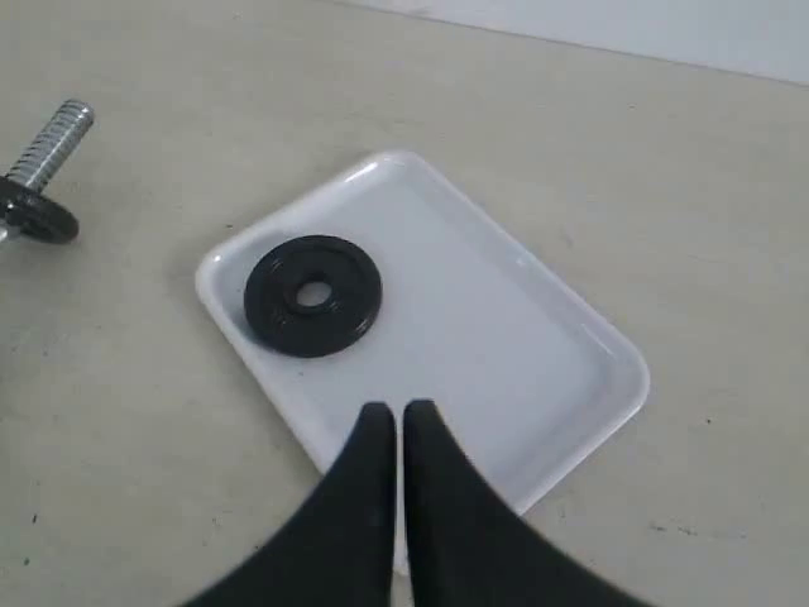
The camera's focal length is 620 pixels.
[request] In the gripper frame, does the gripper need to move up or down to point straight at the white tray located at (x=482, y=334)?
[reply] down
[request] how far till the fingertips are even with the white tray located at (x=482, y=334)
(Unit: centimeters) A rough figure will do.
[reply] 26
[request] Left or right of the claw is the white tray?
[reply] right
